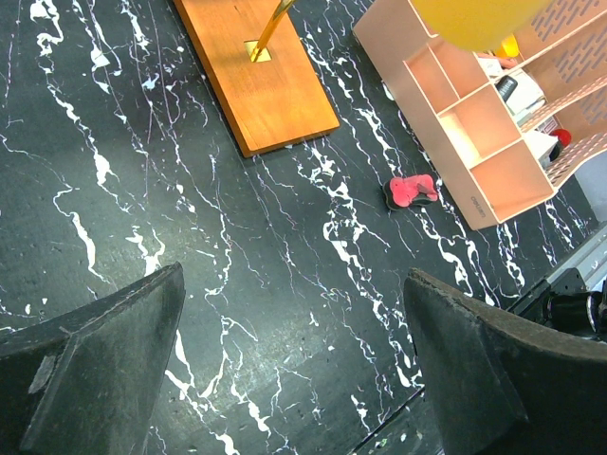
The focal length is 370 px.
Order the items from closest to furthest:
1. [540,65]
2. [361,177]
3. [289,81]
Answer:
[289,81] → [361,177] → [540,65]

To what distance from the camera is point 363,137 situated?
0.464 m

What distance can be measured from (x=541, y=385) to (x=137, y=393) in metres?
0.101

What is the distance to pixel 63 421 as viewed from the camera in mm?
73

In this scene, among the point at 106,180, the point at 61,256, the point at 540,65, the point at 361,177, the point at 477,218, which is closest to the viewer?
the point at 61,256

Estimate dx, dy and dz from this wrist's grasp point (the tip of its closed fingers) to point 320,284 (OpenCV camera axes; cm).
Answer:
(2.6, 3.8, 24.1)

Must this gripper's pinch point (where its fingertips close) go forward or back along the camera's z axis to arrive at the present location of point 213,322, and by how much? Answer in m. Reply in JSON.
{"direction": "forward", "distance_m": 0.186}

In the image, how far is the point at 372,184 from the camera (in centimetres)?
45.3

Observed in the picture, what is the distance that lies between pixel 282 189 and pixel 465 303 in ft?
1.016

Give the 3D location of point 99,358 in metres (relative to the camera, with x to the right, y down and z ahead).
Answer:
(-0.046, 0.030, 0.086)

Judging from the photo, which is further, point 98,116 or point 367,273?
point 367,273

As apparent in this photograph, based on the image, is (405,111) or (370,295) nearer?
(370,295)

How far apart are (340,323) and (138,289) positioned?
0.303 m

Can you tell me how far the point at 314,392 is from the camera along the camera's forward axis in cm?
36.1

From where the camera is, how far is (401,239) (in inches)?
17.83

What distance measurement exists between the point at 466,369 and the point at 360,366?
1.038 ft

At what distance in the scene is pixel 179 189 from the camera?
0.350 metres

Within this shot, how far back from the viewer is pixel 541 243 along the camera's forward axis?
575 millimetres

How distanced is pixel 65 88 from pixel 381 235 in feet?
1.156

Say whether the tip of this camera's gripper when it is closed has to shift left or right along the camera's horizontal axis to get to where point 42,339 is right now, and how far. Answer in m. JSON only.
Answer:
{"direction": "left", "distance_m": 0.050}

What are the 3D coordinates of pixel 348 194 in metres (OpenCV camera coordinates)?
(0.060, -0.041, 0.434)

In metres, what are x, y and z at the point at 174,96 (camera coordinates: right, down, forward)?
(-0.122, -0.134, 0.369)

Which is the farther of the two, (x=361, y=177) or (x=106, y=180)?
(x=361, y=177)

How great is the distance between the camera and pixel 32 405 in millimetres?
65

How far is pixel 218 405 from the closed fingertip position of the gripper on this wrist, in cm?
22.7

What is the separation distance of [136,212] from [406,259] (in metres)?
0.304

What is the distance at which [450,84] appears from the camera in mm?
465
